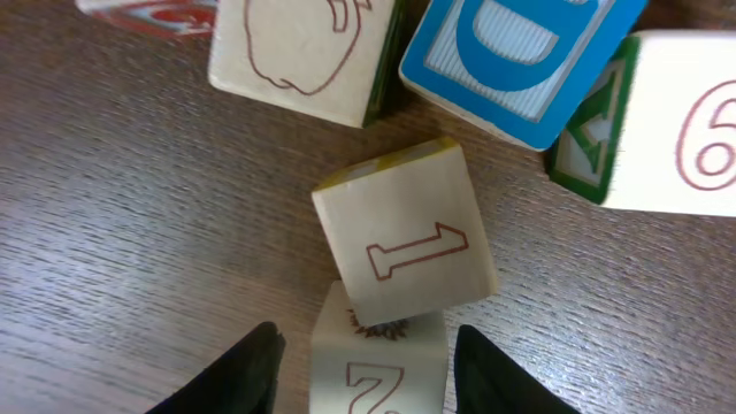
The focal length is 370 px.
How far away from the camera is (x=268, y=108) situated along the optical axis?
0.100 metres

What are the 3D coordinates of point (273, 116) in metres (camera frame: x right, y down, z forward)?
(-0.025, -0.024, 0.100)

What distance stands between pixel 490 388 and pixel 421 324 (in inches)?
0.83

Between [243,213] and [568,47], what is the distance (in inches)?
3.45

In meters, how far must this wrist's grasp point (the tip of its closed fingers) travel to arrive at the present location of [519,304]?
0.046

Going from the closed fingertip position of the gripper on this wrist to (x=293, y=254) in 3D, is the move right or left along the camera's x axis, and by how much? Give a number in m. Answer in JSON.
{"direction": "left", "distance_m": 0.020}

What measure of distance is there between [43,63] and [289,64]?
87 millimetres

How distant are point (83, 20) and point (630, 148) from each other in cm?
13.3

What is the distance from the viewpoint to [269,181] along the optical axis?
105mm

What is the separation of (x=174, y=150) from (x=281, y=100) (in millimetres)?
54

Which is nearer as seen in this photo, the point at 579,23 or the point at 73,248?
the point at 579,23

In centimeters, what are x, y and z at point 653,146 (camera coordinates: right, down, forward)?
(4.9, -1.0, 6.3)

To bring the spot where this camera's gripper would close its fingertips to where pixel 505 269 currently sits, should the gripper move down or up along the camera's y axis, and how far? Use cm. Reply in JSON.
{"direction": "up", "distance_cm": 1.7}

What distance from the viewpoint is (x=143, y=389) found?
0.417 ft

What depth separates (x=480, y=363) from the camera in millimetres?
75

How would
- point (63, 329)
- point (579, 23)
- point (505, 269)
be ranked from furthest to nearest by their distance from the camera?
point (63, 329) > point (505, 269) > point (579, 23)

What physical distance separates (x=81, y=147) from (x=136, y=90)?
2.6 cm

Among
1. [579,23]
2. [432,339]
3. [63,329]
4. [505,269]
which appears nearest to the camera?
[579,23]

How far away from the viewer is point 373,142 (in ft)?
0.325

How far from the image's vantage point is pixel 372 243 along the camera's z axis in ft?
0.238

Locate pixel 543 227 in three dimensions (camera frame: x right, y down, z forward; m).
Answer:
(0.048, 0.006, 0.099)

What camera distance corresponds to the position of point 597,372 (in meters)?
0.107

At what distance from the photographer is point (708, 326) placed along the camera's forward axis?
0.100m

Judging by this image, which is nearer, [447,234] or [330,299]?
[447,234]

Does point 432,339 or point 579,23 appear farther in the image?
point 432,339

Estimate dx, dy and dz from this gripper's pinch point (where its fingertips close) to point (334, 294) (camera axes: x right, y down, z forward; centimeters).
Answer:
(-0.8, -1.1, 0.5)

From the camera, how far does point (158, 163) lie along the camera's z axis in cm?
10.7
